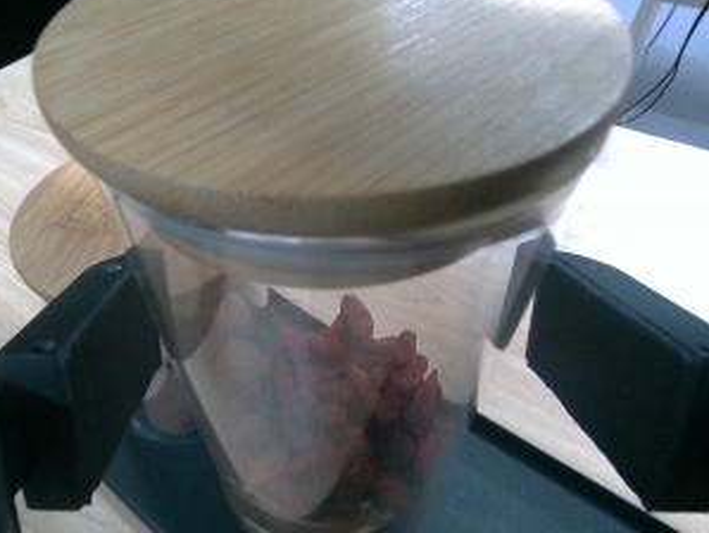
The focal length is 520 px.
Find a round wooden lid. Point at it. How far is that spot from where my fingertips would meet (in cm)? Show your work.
Where the fingertips would meet: at (342, 277), depth ≈ 11.2 cm
Round wooden lid: at (334, 79), depth ≈ 5.2 cm
Ahead = object depth - fingertip depth = 5.2 - 11.2 = -6.0 cm
Right of the fingertips ≈ -0.5 cm
Down from the fingertips ≈ -2.3 cm
Distance = √(ahead² + right² + down²) = √((-6.0)² + (-0.5)² + (-2.3)²) = 6.4 cm
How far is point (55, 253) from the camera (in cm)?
13.1
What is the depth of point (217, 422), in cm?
9.6
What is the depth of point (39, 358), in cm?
6.2
